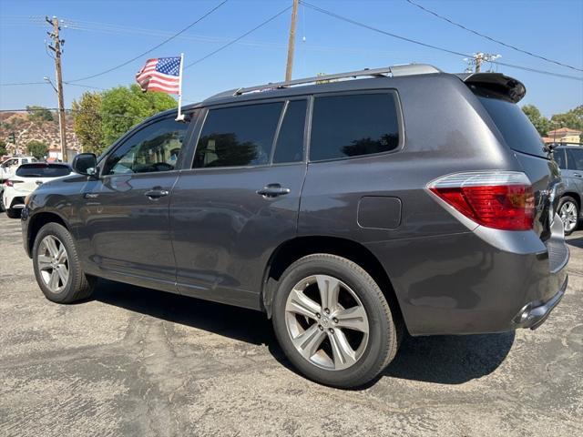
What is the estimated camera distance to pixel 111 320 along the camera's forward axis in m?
4.32

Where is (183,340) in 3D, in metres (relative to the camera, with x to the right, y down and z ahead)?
(-0.88, 0.99, 3.81)

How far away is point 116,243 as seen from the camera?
4.07 m

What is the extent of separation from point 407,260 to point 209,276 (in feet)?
5.02

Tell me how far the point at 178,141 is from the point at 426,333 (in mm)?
2456

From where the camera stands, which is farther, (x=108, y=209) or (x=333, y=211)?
(x=108, y=209)

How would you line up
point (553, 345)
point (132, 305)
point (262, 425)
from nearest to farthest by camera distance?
point (262, 425)
point (553, 345)
point (132, 305)

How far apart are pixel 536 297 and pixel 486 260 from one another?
41cm

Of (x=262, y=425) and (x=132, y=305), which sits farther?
(x=132, y=305)

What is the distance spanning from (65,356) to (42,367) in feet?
0.65

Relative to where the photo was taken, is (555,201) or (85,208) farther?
(85,208)

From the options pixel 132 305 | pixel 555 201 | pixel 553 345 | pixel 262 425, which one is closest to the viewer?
pixel 262 425

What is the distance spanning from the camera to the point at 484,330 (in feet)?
8.32

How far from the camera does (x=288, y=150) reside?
3.17m

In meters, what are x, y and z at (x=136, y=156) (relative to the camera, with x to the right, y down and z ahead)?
(-1.38, -0.55, 4.14)

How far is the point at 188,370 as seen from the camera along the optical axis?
3.26m

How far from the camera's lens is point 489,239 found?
2.38 meters

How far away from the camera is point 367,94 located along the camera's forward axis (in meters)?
2.96

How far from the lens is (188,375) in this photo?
3.18 meters

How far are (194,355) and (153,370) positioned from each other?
34 cm

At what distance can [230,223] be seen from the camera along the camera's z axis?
3.24 m

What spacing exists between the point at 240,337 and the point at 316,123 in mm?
1883

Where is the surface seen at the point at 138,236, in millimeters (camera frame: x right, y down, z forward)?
(-1262, 147, 3857)
